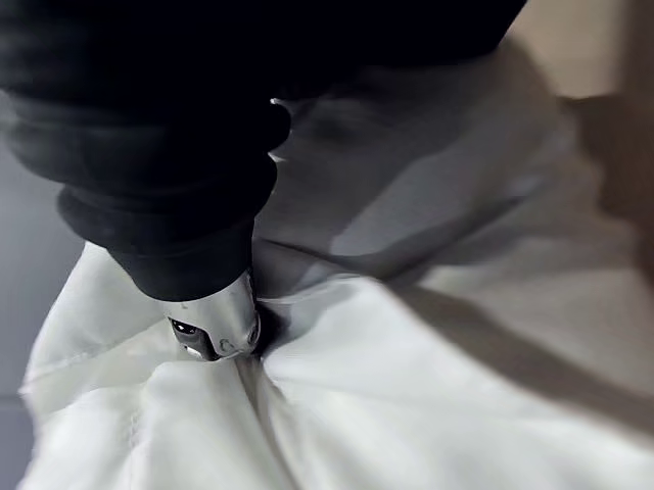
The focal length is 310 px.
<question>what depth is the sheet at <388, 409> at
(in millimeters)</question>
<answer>91 mm</answer>
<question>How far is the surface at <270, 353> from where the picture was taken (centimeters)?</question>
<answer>11.0 cm</answer>
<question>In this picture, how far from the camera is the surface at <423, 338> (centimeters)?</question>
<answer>8.9 cm</answer>
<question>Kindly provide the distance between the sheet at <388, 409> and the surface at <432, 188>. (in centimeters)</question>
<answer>7.1 cm</answer>
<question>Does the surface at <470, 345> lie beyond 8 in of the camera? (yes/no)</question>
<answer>no</answer>
